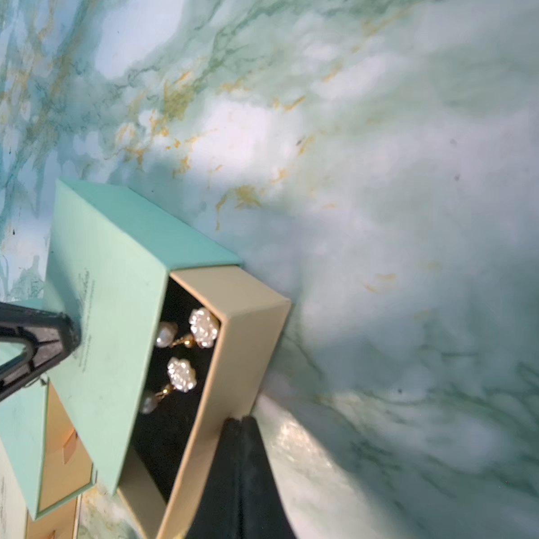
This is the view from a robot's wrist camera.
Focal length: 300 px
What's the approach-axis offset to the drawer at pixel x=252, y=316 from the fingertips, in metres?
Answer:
The drawer at pixel x=252, y=316: 0.007 metres.
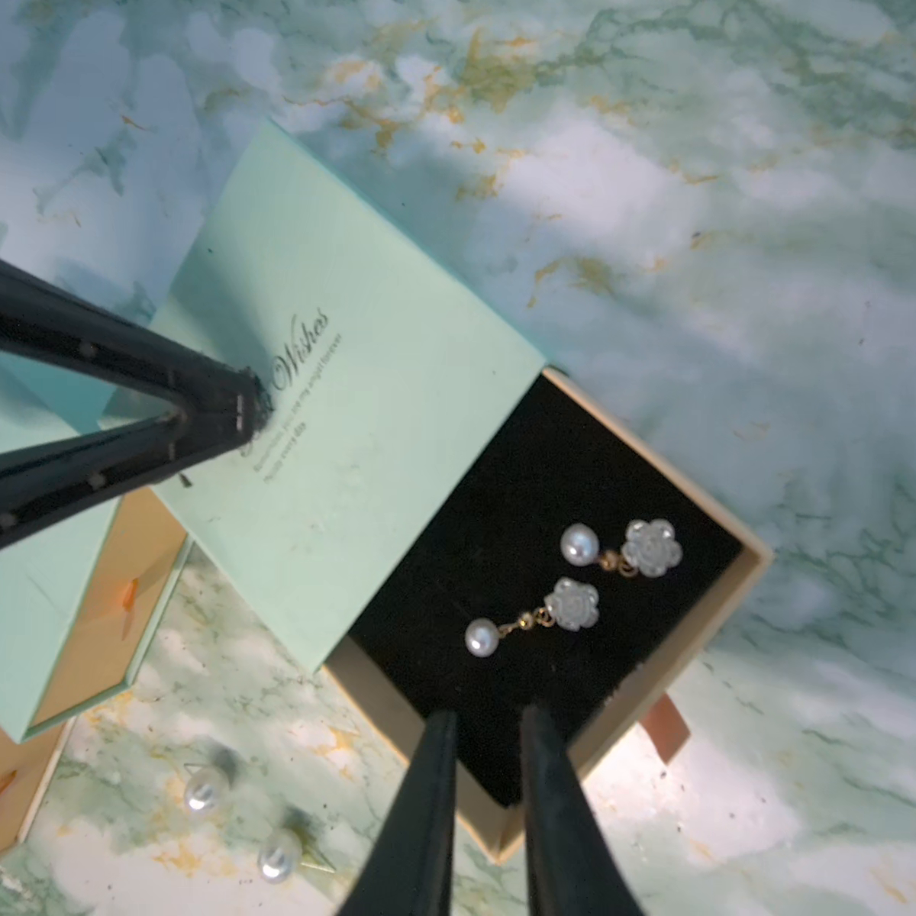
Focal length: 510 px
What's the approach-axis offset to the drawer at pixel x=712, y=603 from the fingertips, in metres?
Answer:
The drawer at pixel x=712, y=603: 0.017 metres.
